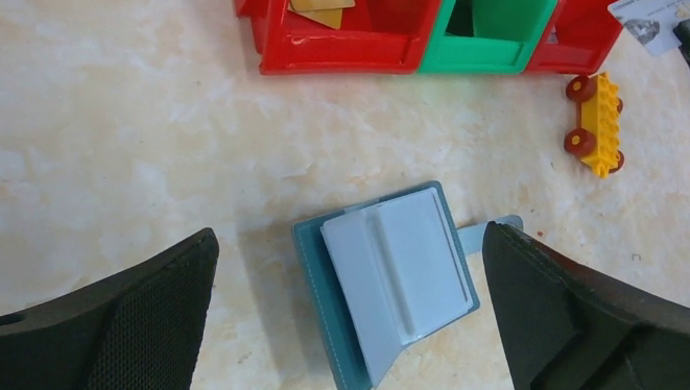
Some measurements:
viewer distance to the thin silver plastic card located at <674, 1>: 31.6 cm
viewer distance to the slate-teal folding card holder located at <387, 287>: 30.7 cm
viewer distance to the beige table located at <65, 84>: 24.5 cm
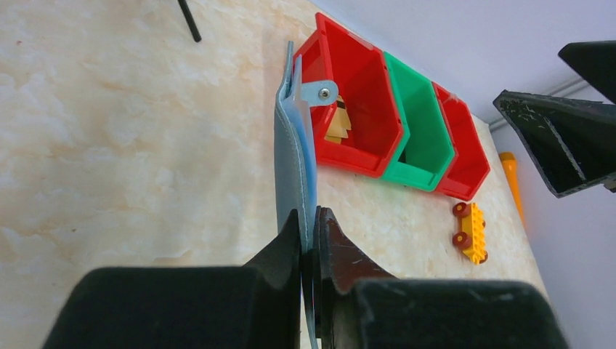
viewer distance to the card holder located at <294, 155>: 12.1 cm
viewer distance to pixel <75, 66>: 25.8 cm
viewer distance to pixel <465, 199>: 54.4 cm
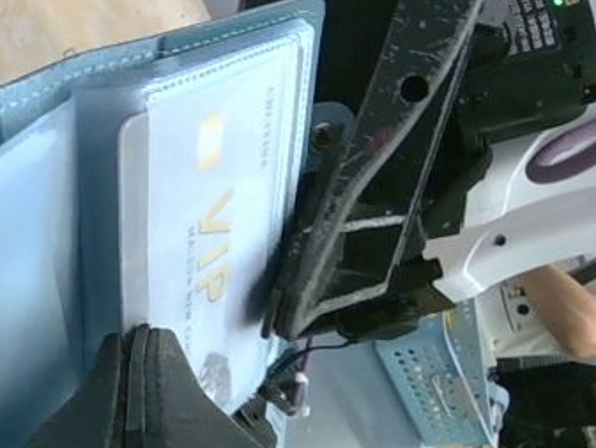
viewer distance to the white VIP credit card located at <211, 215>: 15.5 cm
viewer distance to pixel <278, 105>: 17.0 cm
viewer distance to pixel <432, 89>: 22.6 cm
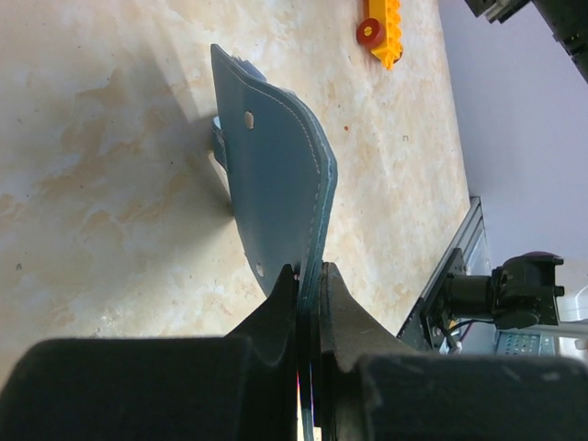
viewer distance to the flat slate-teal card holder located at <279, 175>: 14.3 cm
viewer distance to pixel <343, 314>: 9.6 cm
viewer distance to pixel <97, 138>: 19.0 cm
